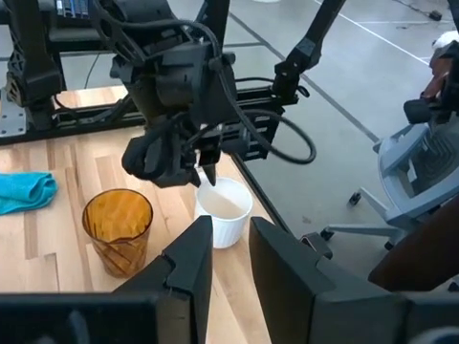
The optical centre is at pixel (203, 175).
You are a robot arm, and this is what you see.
What are the camera-frame x, y, z coordinates of the amber tumbler, in inches? The axes are x forward, y left, z up.
(18.1, 5.0, -2.4)
xyz of the cup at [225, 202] relative to the camera, in inches, axes x forward, y left, z up.
(20.4, -1.4, -1.8)
